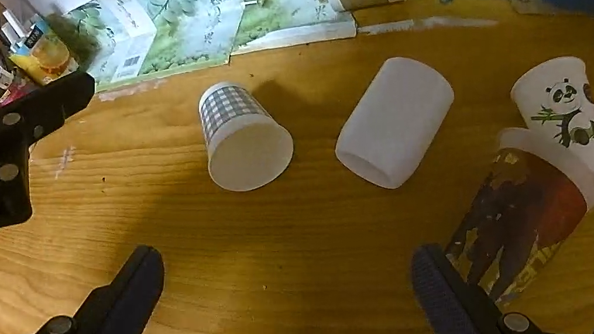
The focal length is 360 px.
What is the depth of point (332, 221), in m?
0.281
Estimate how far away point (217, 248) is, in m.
0.302
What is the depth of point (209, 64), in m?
0.425
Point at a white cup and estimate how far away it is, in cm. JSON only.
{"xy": [385, 137], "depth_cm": 24.5}
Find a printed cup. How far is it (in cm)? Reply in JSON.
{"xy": [538, 190], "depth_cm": 16.7}
